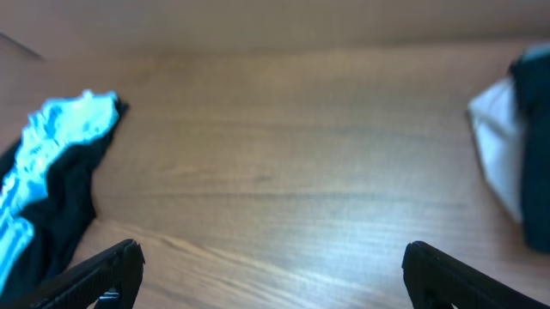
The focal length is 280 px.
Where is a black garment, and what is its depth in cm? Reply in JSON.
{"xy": [529, 71], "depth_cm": 29.0}
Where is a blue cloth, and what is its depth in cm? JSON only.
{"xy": [71, 121], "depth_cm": 60.4}
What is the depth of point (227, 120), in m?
0.502
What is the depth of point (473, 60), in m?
0.404
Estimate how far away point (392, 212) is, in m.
0.361
